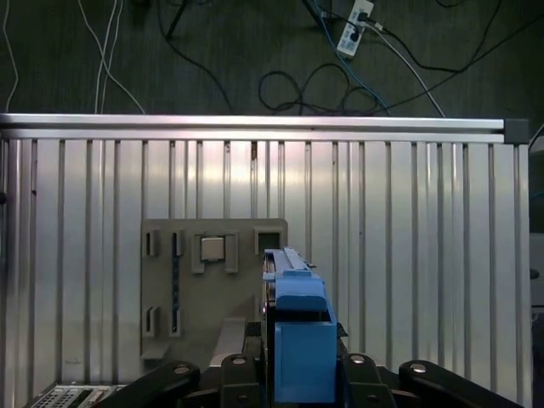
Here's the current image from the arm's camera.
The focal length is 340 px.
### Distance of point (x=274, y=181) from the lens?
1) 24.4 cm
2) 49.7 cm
2

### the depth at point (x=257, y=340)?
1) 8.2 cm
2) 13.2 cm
2

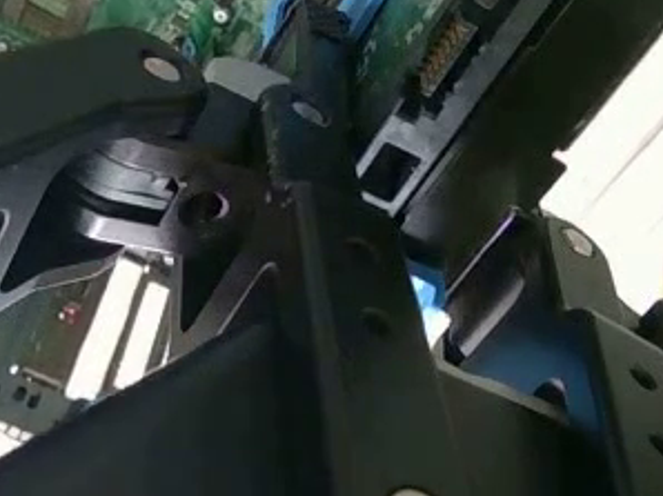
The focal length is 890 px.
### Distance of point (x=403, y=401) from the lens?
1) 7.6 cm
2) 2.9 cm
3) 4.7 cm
1

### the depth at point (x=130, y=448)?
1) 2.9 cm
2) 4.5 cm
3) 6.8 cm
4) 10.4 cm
3

